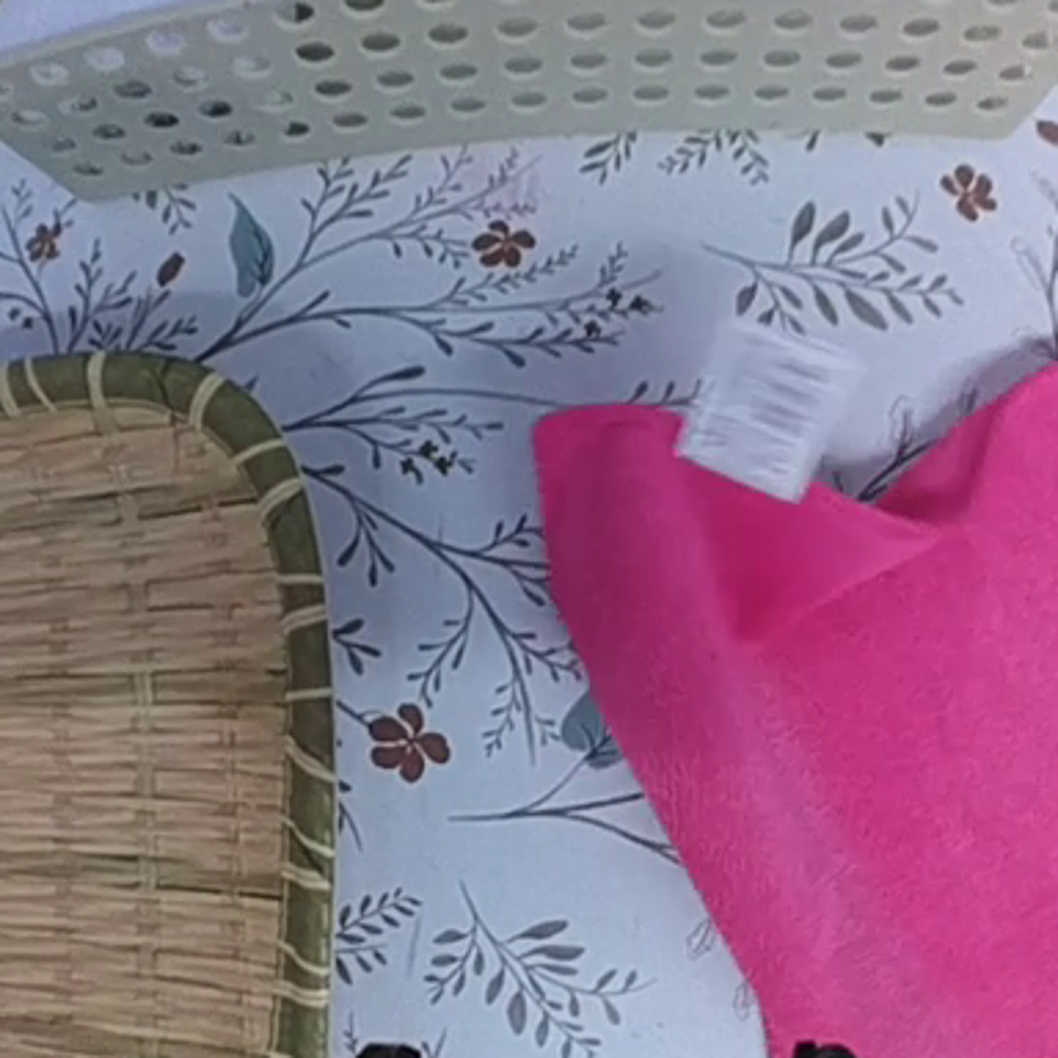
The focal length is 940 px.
Is the perforated basket seen at (356, 59) most distant from the right or left edge of the photo? Answer in JSON. -> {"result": "right"}
Which side edge of the image, right or left, would the small white tag seen at (772, 398) reach if pushed sideways along the longest route out? Answer in JSON. -> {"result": "left"}
